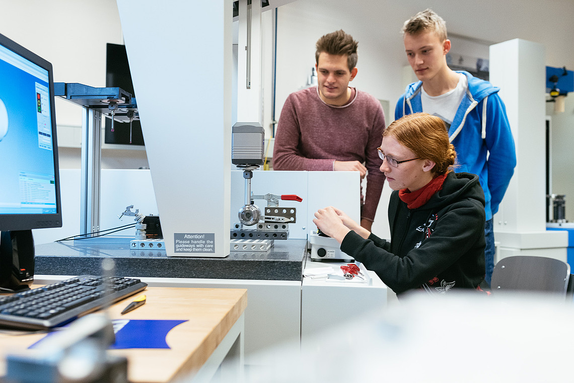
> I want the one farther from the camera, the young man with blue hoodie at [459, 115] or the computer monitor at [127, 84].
computer monitor
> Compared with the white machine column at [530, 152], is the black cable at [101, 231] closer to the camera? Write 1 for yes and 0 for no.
1
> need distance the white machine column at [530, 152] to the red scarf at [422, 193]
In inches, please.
71.6
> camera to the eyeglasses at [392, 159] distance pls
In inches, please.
63.7
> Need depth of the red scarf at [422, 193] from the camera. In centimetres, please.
161.0
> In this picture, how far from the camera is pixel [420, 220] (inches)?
64.6
